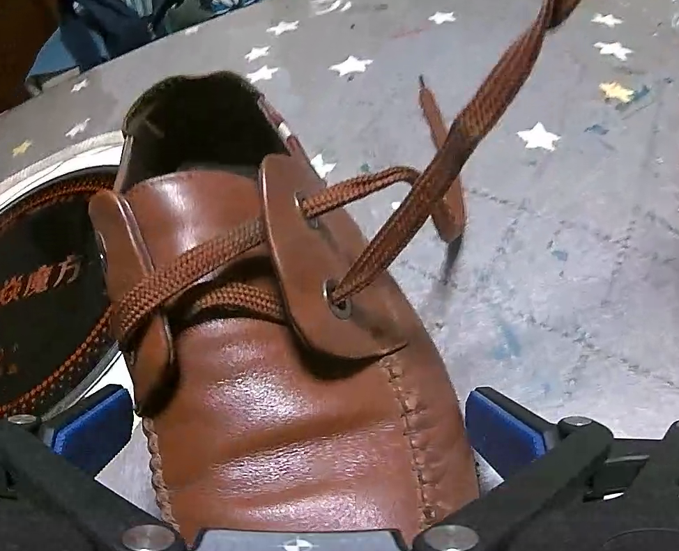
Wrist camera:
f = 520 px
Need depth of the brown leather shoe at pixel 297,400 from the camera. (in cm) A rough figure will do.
13 cm
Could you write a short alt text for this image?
A brown lace-up shoe on a star-patterned grey surface, seen from between gripper jaws.
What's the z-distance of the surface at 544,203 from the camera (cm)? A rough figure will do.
22 cm
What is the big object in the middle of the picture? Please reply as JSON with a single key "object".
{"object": "brown leather shoe"}
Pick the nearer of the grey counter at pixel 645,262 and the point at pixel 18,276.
the grey counter
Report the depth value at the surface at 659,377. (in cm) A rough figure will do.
16 cm
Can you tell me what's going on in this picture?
A brown leather shoe with loose, untied laces sits on a grey surface decorated with stars, between the two blue-tipped jaws of a gripper.
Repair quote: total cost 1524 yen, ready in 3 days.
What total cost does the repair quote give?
The quote gives a total cost of 1524 yen.
